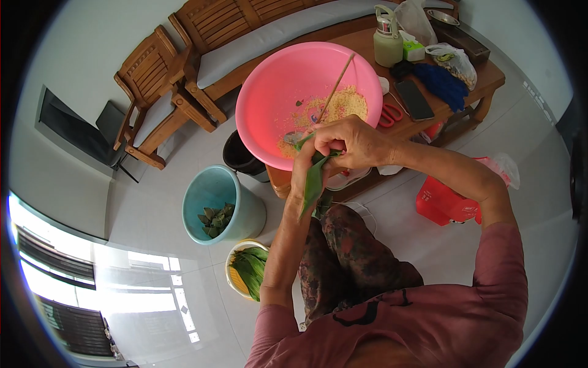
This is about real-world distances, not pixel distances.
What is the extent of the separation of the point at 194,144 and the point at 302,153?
1465mm

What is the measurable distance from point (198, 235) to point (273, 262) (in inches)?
22.68

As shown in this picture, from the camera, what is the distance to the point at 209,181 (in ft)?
2.855

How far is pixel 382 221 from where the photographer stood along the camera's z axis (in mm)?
772

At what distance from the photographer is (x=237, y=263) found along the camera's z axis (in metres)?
0.852

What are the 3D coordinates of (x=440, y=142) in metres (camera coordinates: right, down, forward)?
(0.720, -0.174, 0.734)

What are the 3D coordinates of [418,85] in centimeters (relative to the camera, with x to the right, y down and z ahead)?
(38.9, -29.4, 45.9)

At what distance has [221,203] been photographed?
0.946 metres

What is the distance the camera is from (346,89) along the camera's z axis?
1.566 ft

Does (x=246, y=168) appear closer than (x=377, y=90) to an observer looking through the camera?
No

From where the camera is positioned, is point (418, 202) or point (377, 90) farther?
point (418, 202)

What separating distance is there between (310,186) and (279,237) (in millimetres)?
109

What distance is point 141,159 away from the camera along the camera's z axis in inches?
47.55

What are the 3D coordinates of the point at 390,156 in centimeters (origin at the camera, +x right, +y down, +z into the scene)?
(12.6, -2.9, 23.3)

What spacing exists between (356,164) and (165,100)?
1532mm

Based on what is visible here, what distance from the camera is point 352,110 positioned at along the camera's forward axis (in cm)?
45.3

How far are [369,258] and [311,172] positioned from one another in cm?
27.8

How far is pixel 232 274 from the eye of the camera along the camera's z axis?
0.799 m

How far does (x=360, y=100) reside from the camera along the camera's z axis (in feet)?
1.414

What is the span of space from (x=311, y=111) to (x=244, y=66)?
31.82 inches
